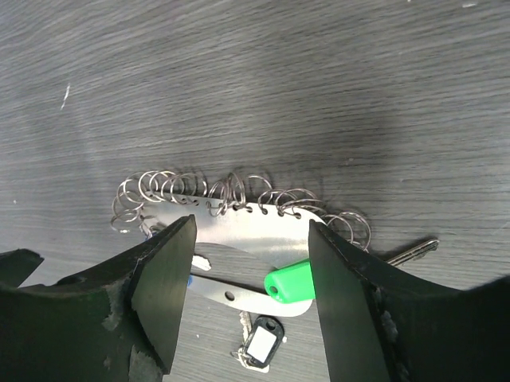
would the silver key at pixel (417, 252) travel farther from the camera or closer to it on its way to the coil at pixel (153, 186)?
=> farther
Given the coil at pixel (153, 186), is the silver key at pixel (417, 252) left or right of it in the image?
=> right
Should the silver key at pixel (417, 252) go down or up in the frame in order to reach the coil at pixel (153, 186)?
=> up
